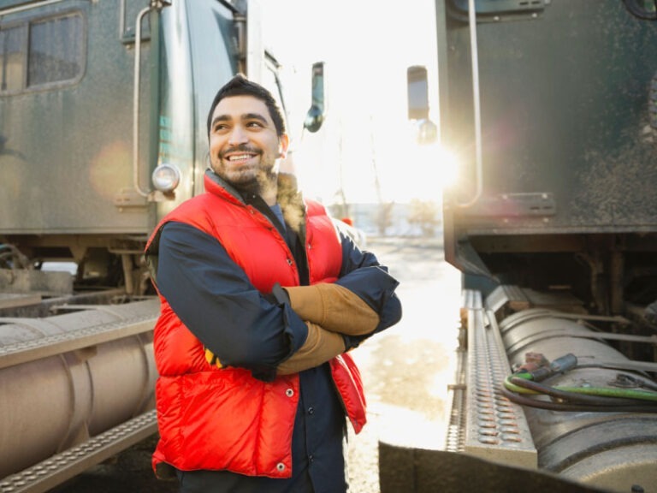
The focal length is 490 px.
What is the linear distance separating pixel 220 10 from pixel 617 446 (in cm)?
386

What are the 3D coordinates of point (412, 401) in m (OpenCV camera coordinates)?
(0.72, 1.33, 4.18)

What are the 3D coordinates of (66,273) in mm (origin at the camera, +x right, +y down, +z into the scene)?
(-1805, 186, 3352)

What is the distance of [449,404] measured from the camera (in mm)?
2117

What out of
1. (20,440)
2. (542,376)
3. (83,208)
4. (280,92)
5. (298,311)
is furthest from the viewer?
(280,92)

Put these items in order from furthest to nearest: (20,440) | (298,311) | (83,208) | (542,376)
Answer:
(83,208), (20,440), (542,376), (298,311)

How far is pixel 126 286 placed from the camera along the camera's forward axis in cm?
369

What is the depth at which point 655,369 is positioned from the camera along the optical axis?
5.39ft

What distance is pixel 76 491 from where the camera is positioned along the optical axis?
9.34 ft

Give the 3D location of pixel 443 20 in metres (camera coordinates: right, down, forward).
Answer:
(0.53, -1.05, 2.25)

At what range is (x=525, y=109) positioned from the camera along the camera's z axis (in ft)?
7.59

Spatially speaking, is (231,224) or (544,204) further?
(544,204)

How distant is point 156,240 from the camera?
1.50m

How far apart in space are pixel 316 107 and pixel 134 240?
1820 millimetres

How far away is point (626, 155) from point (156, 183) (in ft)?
8.23

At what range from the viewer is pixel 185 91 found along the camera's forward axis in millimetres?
3250

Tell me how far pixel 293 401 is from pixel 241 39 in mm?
3430

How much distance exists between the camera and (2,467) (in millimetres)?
2037

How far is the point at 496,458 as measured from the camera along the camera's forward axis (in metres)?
1.24

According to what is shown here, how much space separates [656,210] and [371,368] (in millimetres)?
3486

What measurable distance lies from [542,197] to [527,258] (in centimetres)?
149

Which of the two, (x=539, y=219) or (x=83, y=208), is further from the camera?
(x=83, y=208)

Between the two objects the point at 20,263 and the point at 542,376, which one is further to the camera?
the point at 20,263
